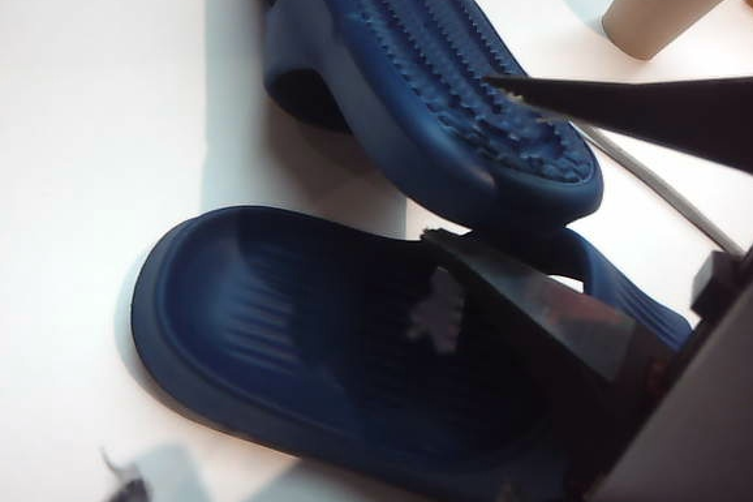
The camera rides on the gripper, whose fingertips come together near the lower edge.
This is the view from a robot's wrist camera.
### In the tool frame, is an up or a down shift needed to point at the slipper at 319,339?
Down

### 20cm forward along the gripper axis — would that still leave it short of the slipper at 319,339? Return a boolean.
False

